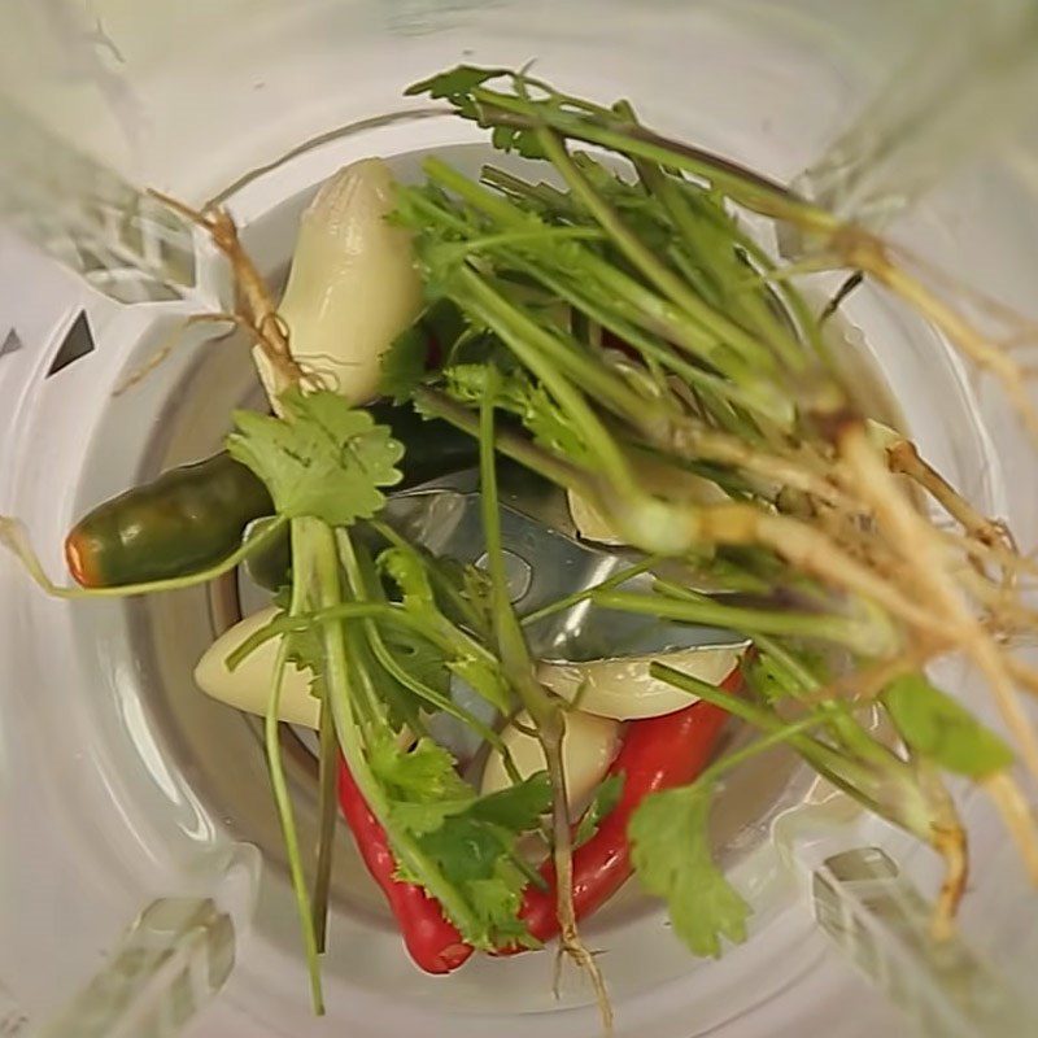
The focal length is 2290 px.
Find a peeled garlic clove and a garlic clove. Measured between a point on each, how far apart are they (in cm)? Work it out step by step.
Peeled garlic clove: at (348, 283), depth ≈ 29.2 cm
Garlic clove: at (633, 683), depth ≈ 30.7 cm
Gap in the image plane ≈ 6.4 cm
Depth gap = 30.7 - 29.2 = 1.5 cm
Straight-line distance = sqrt(gap in the image plane^2 + depth gap^2) = sqrt(6.4^2 + 1.5^2) = 6.6 cm
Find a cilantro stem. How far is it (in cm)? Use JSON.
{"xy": [536, 705], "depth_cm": 27.7}
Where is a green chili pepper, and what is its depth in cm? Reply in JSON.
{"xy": [225, 511], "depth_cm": 30.1}
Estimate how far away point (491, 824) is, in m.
0.27
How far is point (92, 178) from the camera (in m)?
0.31
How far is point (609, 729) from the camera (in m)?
0.32
